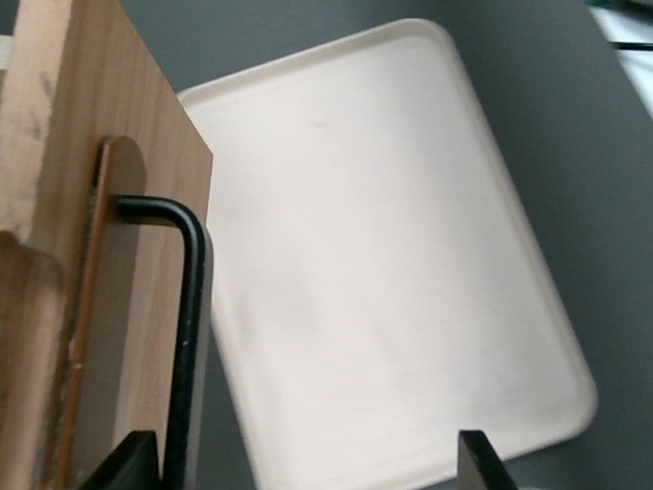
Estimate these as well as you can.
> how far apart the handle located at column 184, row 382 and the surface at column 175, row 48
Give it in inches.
16.9
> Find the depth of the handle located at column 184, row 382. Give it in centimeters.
14.2
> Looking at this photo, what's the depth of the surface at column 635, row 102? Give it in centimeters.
44.8
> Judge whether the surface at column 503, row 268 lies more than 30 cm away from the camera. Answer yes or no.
Yes
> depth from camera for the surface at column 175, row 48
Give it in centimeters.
49.3
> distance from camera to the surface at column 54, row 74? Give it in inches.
5.5
